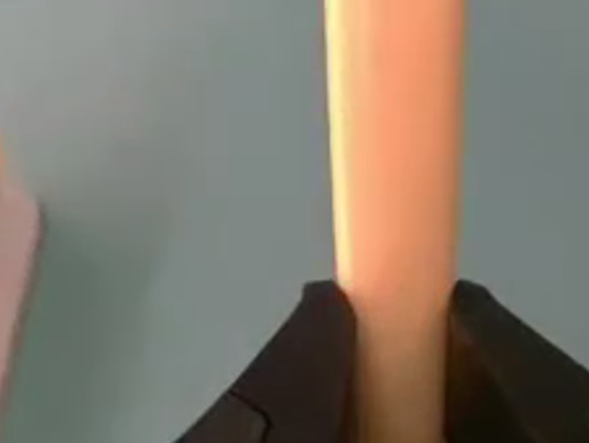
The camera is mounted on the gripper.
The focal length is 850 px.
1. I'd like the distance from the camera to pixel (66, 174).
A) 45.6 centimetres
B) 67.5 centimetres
A) 45.6 centimetres
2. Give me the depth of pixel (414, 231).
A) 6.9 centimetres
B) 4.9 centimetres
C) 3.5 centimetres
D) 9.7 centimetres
D) 9.7 centimetres
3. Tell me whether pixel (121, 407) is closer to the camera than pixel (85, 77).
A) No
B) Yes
B) Yes
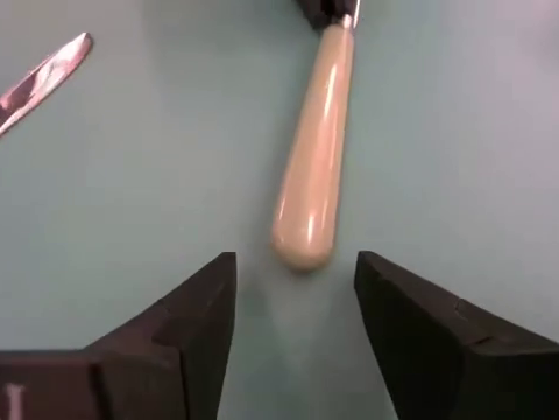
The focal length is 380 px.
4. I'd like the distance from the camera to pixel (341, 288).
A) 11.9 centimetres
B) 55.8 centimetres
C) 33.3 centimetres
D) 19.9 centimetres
A) 11.9 centimetres
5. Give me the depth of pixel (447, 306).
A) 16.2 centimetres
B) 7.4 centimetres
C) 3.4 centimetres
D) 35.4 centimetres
B) 7.4 centimetres
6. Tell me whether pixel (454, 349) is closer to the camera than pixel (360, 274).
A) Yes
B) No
A) Yes
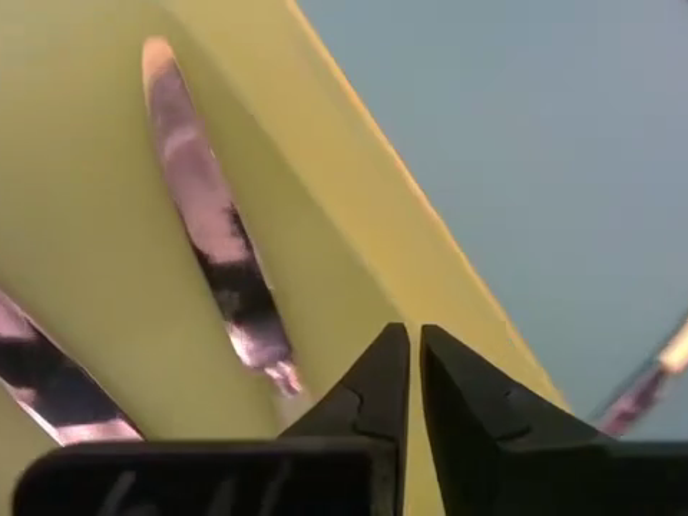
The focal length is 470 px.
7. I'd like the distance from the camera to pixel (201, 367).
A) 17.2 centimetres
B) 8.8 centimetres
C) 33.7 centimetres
A) 17.2 centimetres
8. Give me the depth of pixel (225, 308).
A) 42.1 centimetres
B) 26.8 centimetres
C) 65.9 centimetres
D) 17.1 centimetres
D) 17.1 centimetres
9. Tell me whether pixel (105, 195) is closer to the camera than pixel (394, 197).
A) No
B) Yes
B) Yes
